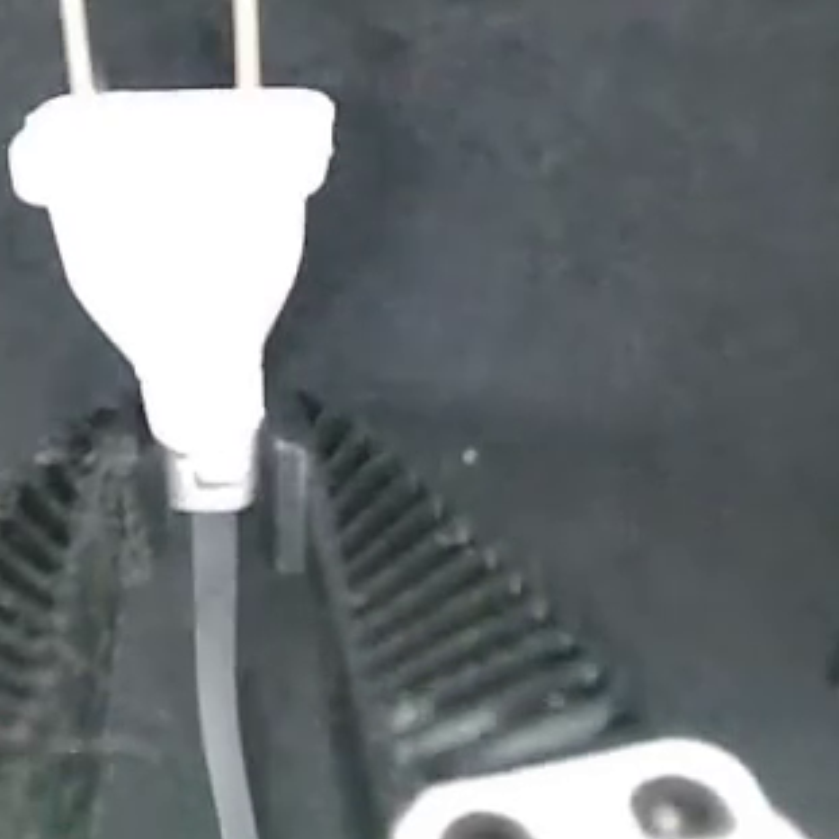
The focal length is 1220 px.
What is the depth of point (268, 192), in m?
0.102
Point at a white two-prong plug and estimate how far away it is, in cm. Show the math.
Position in the image: (174, 190)
Opposite edges: (13, 177), (303, 239)
Size in pixels = √((303 - 13)² + (239 - 177)²) = 297 px
Actual size ≈ 2.7 cm
Distance from the camera = focal length × actual size / size in pixels = 1220 × 2.7 / 297 = 11.1 cm
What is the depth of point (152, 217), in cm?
10.3
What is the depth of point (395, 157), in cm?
11.1
